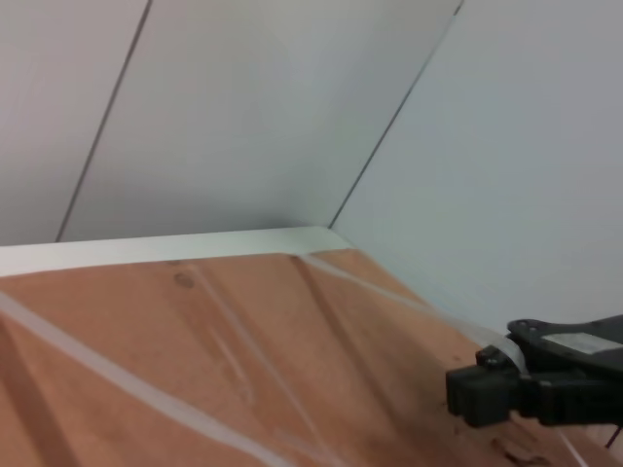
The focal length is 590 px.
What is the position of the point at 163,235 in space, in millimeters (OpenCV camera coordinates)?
(-173, 0, 722)

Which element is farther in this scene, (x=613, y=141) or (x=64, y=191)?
(x=613, y=141)

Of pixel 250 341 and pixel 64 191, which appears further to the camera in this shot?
pixel 64 191

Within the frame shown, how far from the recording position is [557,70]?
71.9 centimetres

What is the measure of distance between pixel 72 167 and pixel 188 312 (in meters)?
0.37

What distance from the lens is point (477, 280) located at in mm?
791

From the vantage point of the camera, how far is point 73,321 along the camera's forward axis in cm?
24.5

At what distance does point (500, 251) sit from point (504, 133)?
151 millimetres

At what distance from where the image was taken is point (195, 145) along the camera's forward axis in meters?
0.67

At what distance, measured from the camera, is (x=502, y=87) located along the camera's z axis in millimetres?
758

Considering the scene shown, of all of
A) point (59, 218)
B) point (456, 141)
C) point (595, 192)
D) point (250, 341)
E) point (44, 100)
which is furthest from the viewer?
point (456, 141)

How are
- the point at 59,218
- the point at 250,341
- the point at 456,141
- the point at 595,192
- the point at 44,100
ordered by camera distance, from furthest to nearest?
the point at 456,141 > the point at 595,192 > the point at 59,218 > the point at 44,100 > the point at 250,341

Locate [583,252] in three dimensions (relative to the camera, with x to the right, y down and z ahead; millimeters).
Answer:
(331, 20, 712)

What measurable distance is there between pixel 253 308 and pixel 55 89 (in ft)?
1.11

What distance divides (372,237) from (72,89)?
18.87 inches

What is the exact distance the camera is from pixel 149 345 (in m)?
0.26

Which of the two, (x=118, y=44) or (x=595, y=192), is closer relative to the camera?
(x=118, y=44)

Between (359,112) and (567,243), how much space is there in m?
0.31

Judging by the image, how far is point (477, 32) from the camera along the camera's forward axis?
30.42 inches

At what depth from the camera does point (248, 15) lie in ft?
2.02

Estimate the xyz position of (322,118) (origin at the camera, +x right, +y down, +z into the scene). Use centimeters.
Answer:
(2.3, -15.3, 77.0)

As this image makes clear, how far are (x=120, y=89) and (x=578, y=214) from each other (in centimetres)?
53.5

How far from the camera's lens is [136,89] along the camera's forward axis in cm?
58.8
